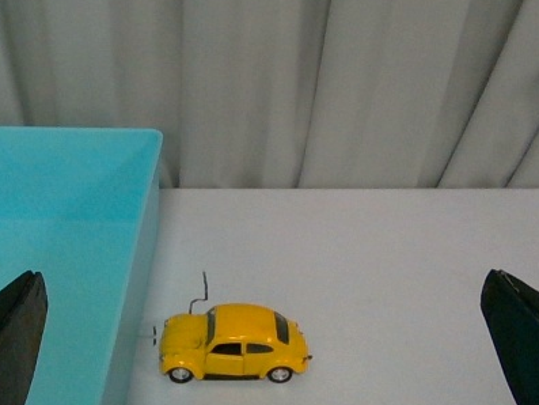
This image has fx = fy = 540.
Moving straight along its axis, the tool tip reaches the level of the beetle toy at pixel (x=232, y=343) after 17.6 cm.
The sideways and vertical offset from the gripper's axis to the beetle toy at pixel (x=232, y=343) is 0.9 cm to the right and 21.7 cm down.
